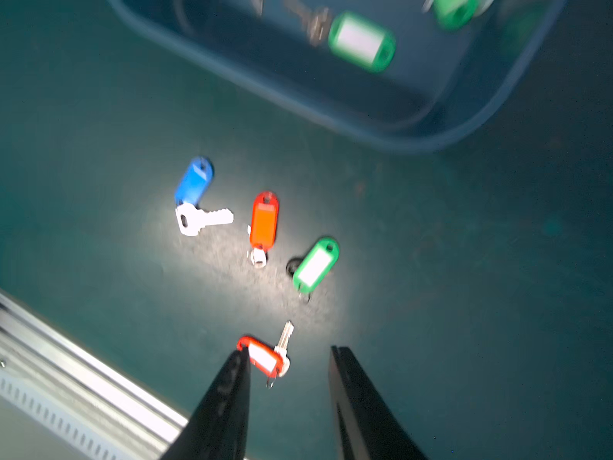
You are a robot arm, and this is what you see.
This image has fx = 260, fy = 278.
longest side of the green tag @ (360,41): 1.9 inches
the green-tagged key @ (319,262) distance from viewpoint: 8.7 inches
